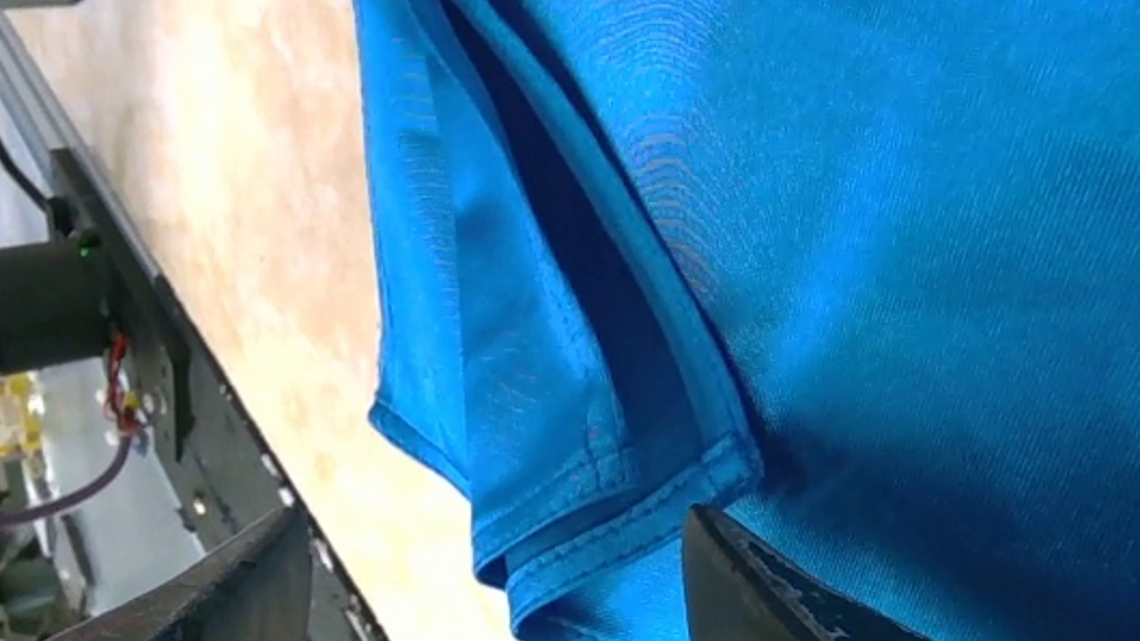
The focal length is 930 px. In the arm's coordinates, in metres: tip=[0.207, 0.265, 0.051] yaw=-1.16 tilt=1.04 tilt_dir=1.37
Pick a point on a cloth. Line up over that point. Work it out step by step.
Cloth: at (904, 177)
Going straight down, the gripper lands at: (590, 494)
Gap right in the picture ≈ 0.041 m
Gap up in the picture ≈ 0.056 m
Picture right, in the arm's axes = (cos(yaw), sin(yaw)) = (cos(-1.16), sin(-1.16)) = (0.399, -0.917)
Picture up, in the arm's axes = (-sin(yaw), cos(yaw)) = (0.917, 0.399)
Move = gap right × picture right + gap up × picture up = 0.041 × (0.399, -0.917) + 0.056 × (0.917, 0.399) = (0.068, -0.015) m
Goal = tip + move = (0.207, 0.265) + (0.068, -0.015) = (0.275, 0.250) m
Distance to move = √(0.068² + (-0.015)²) = 0.070 m
Lined up before moving (within 0.02 m)? 0.070 ≥ 0.02, so no
